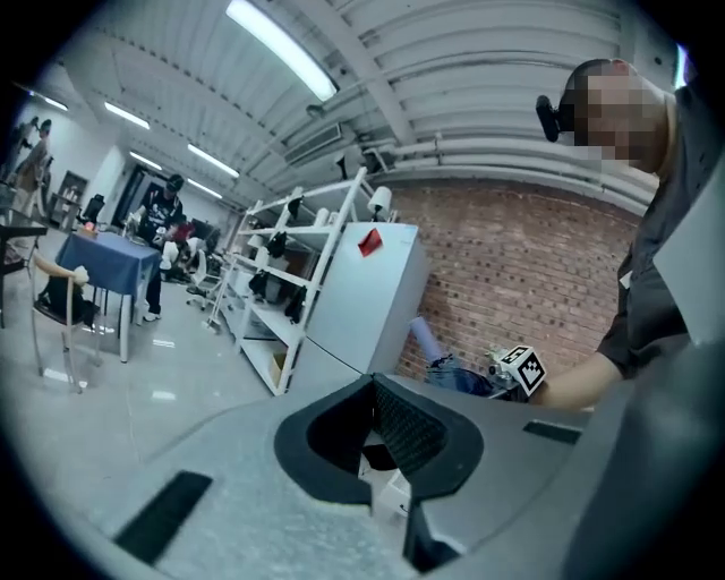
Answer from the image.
the spot at <350, 159> distance from the umbrella seen at <451, 372>: 228 centimetres
the spot at <228, 337> depth value: 178 centimetres
true distance the spot at <228, 337> to the spot at <267, 373>: 106 centimetres
deeper of the umbrella seen at <451, 372> and the spot at <267, 373>: the spot at <267, 373>
the spot at <222, 309>/the spot at <348, 254> farther from lens: the spot at <222, 309>
